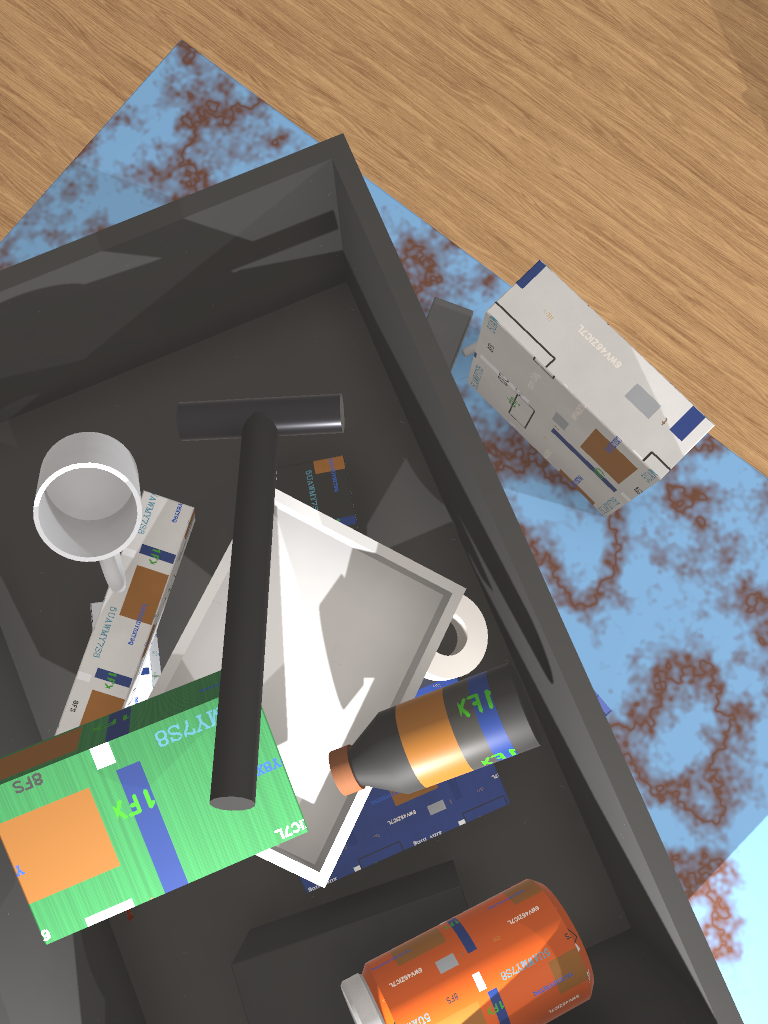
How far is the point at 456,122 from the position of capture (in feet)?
5.61

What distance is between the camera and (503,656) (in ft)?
2.75

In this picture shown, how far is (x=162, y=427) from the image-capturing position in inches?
34.17

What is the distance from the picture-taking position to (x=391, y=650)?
72.9 cm

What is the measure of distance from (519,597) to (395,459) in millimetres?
236

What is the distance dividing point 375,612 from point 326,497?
0.14m

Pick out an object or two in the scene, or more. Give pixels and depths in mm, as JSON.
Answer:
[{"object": "box", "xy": [581, 392], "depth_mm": 691}]

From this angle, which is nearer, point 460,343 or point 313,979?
point 313,979

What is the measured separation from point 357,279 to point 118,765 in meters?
0.41

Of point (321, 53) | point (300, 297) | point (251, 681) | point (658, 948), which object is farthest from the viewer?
point (321, 53)

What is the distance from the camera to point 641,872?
63.9cm

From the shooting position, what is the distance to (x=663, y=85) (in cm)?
171.6

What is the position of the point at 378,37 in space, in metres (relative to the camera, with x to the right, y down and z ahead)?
(-0.009, -0.794, 1.733)

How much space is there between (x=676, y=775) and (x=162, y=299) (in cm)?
54.5

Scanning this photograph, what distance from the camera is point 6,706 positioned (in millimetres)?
786

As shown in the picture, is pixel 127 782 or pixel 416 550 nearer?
pixel 127 782

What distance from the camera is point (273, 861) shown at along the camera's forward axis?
671 millimetres

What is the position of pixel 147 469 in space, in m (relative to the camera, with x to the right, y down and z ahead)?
(-0.197, -0.035, 0.863)
